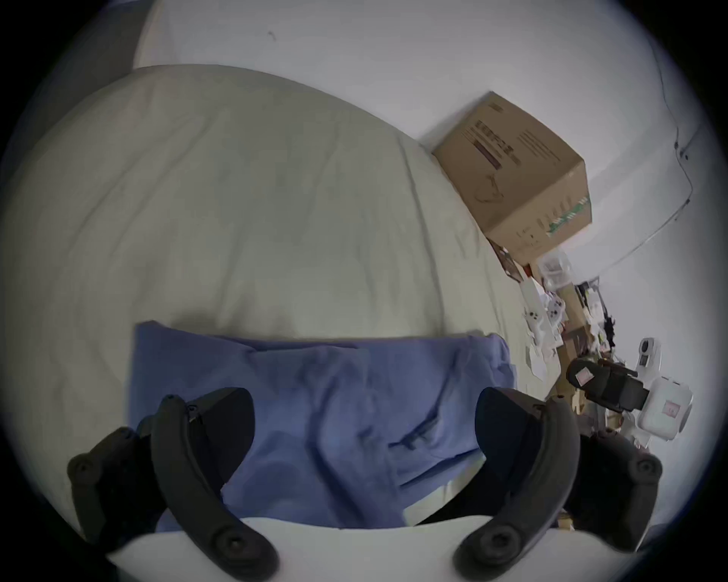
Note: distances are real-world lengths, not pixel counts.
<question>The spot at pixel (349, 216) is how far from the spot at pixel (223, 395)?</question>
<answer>272 millimetres.</answer>
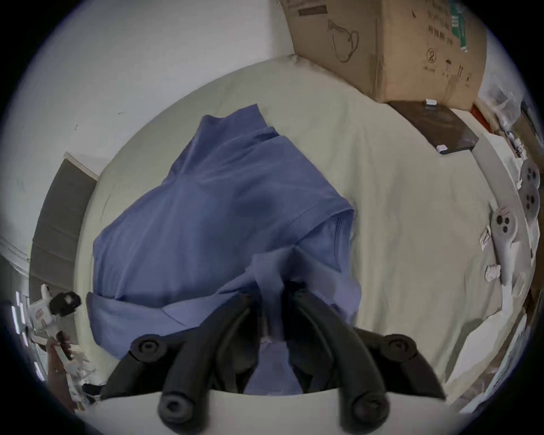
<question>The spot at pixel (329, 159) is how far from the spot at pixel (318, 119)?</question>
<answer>99 millimetres.</answer>
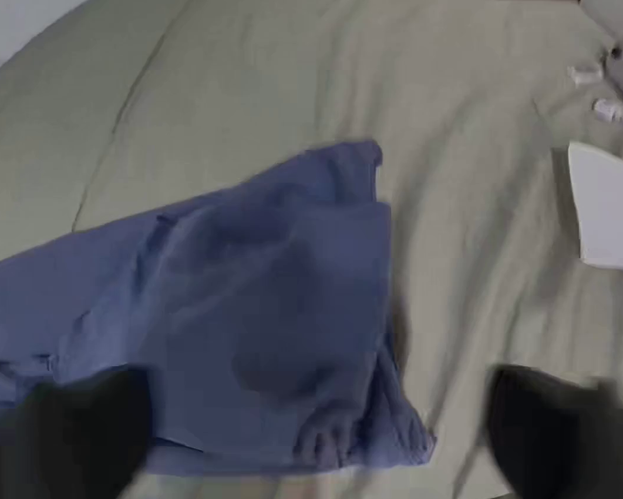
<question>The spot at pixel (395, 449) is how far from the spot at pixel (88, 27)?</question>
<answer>838 millimetres.</answer>
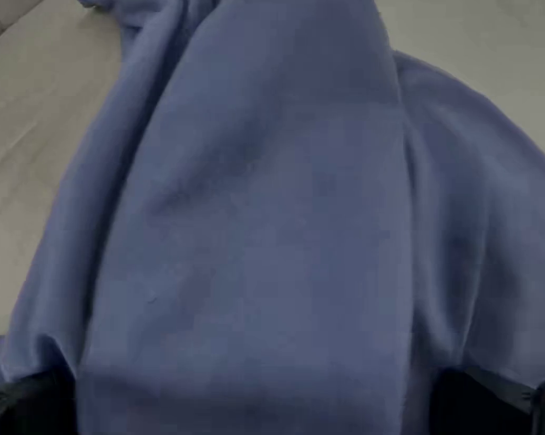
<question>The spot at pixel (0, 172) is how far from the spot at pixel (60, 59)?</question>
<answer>82 millimetres.</answer>
